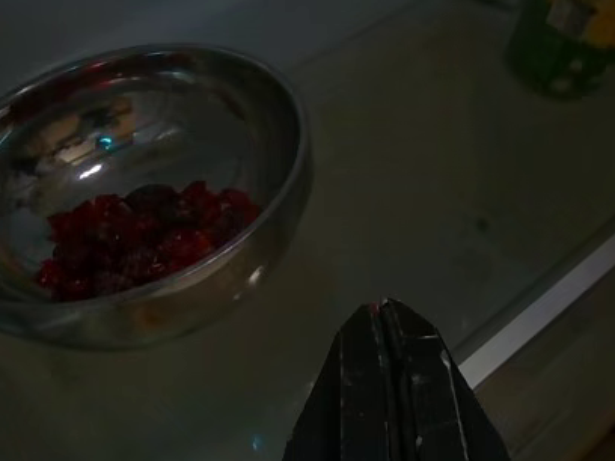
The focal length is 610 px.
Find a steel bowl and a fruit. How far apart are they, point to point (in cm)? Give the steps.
Steel bowl: at (121, 121), depth: about 31.1 cm
Fruit: at (118, 243), depth: about 28.9 cm
Difference across the image: about 6.4 cm
Depth difference = 31.1 - 28.9 = 2.2 cm
Total distance = sqrt(difference across the image^2 + depth difference^2) = sqrt(6.4^2 + 2.2^2) = 6.8 cm
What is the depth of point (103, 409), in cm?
28.3
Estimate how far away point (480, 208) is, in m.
0.33
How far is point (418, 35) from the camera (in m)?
0.45
